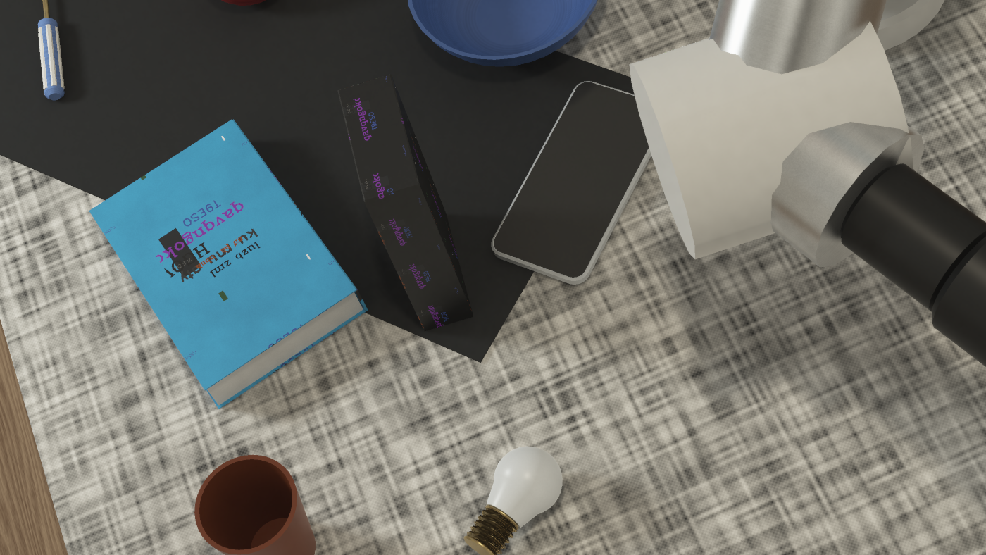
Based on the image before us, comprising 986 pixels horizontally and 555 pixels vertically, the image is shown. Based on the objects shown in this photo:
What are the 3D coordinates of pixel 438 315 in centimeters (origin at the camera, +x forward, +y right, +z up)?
(124.3, -3.7, -2.6)

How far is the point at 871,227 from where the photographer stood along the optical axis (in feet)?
3.035

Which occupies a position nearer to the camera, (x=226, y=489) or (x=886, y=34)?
(x=226, y=489)

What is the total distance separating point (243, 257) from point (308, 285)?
0.054 m

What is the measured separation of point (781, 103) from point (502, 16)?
18.63 inches

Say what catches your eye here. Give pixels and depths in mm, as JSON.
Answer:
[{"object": "cup", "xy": [253, 510], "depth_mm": 1192}, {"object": "screwdriver", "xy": [51, 55], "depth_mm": 1411}]

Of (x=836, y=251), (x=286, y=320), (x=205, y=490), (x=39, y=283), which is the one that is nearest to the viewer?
(x=836, y=251)

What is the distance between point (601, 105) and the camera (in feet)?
4.296

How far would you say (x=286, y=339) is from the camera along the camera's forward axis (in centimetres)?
124.5

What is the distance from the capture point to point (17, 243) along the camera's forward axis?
1356 mm

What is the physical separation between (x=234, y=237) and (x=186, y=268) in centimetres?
4.0

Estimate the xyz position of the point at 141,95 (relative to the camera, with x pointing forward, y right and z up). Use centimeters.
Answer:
(139.8, -26.7, 13.8)

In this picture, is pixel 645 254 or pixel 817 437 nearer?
pixel 817 437

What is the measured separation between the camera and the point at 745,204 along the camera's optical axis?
941 millimetres

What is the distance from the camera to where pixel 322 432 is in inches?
48.72

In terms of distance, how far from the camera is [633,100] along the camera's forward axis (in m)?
1.307

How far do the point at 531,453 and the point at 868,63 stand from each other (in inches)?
14.13

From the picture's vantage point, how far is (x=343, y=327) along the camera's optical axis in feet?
4.177
